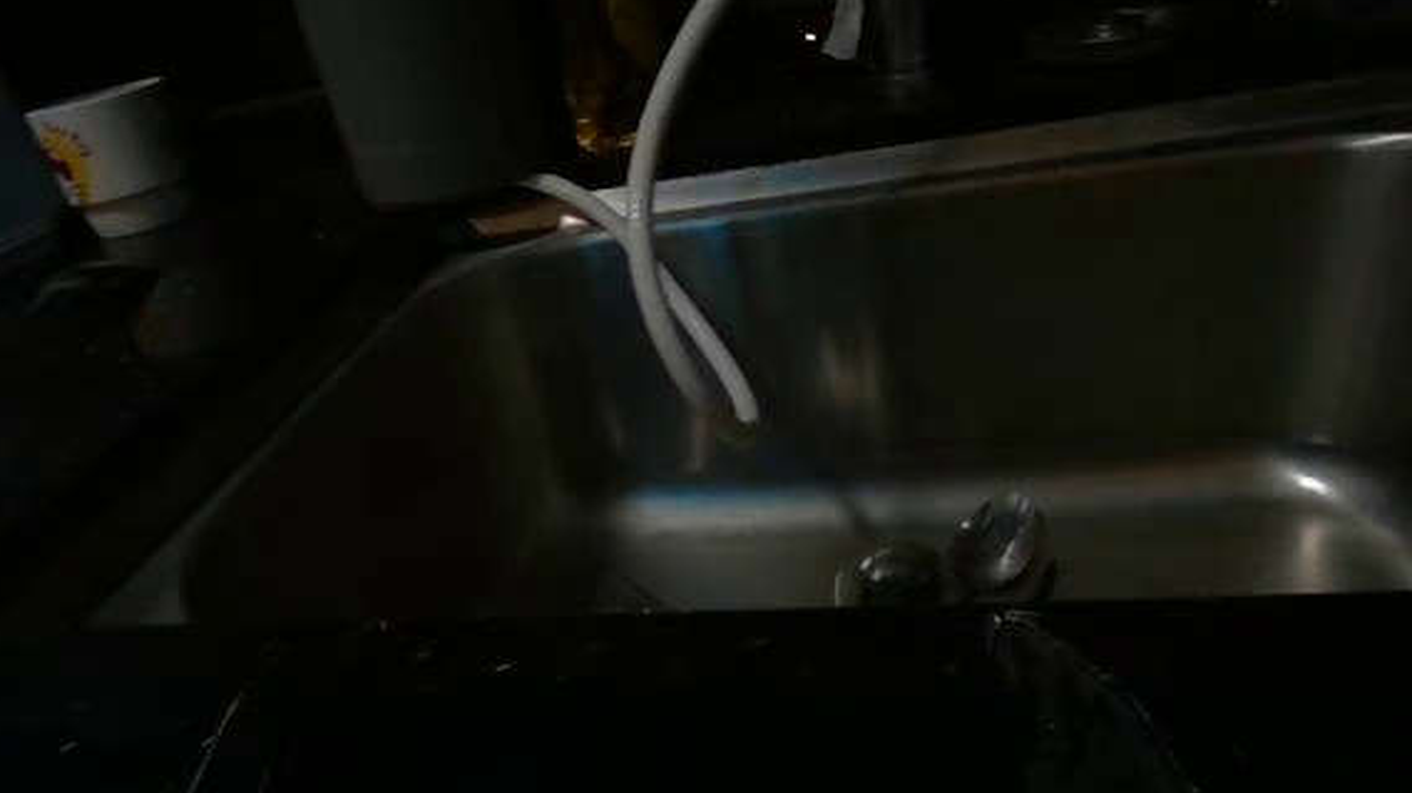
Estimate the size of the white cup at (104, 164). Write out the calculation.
Physical size ~ 7.6 cm
Opposite edges: (57, 178), (177, 145)
Apparent size = sqrt((177 - 57)**2 + (178 - 145)**2) = 124 px
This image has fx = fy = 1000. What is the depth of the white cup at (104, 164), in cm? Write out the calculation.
Distance from the camera = focal length * physical size / apparent size = 1000 * 7.6 / 124 = 61.3 cm
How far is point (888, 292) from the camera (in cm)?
53.3
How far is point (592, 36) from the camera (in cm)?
54.1
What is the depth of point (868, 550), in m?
0.57
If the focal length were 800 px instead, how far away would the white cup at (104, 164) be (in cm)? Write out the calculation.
Distance from the camera = focal length * physical size / apparent size = 800 * 7.6 / 124 = 49.0 cm
